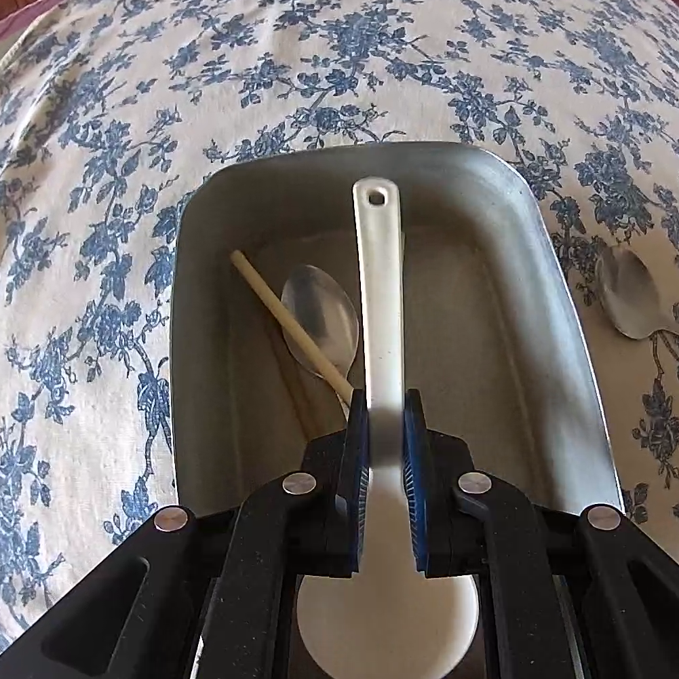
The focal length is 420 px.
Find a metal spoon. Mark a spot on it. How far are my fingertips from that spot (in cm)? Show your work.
Where the fingertips would meet: pixel (386, 407), depth ≈ 13.1 cm
Metal spoon: pixel (313, 298), depth ≈ 15.6 cm
Forward = object depth - fingertip depth = 15.6 - 13.1 = 2.5 cm
Right of the fingertips ≈ -2.7 cm
Down from the fingertips ≈ -3.5 cm
Distance = √(forward² + right² + down²) = √(2.5² + (-2.7)² + (-3.5)²) = 5.1 cm
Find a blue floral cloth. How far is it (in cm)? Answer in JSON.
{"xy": [618, 71], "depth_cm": 28.2}
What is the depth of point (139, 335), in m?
0.162
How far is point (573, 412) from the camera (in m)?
0.123
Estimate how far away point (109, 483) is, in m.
0.133
